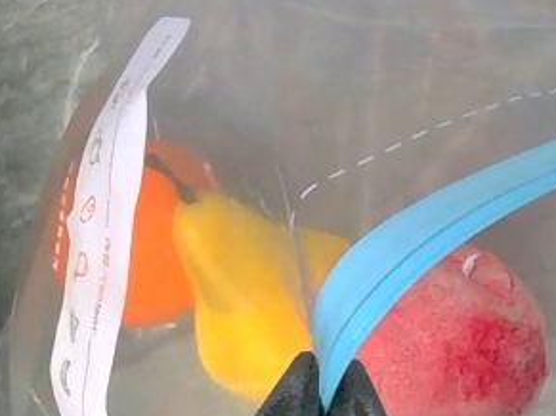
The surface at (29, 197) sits 402 mm from the camera.
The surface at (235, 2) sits 371 mm from the camera.
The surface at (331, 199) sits 358 mm from the camera.
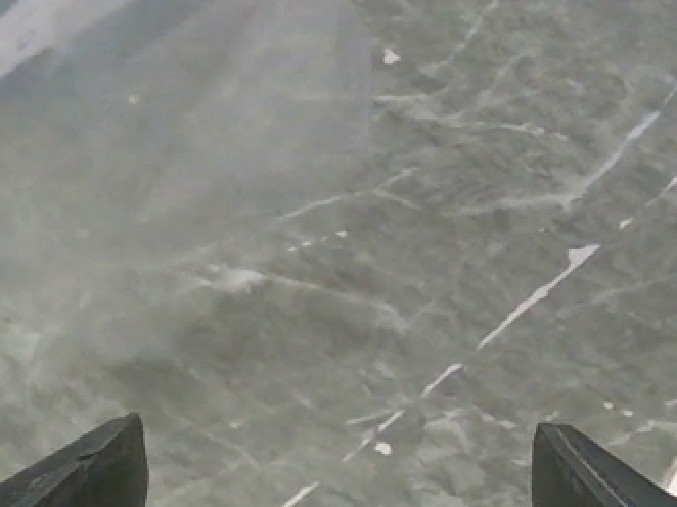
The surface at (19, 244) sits 497 mm from the camera.
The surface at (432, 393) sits 459 mm from the camera.
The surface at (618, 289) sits 495 mm from the camera.
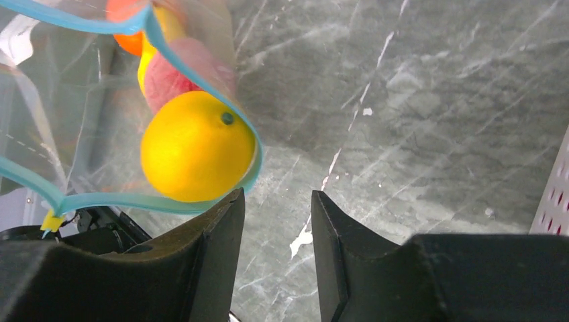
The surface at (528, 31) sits 183 mm from the camera.
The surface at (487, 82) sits 195 mm from the camera.
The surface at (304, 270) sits 273 mm from the camera.
